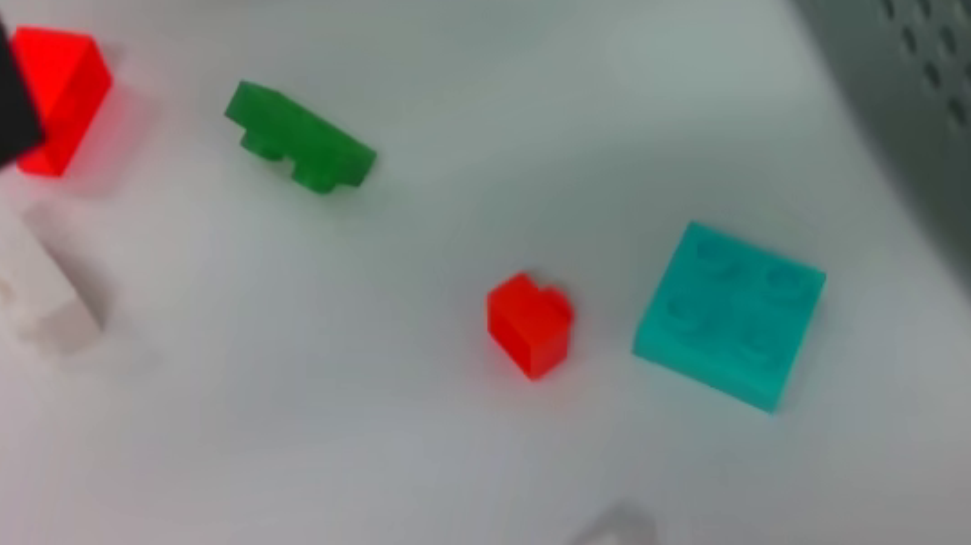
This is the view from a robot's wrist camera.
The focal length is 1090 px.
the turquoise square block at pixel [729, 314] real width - 3.1 cm
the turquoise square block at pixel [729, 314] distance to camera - 22.7 cm
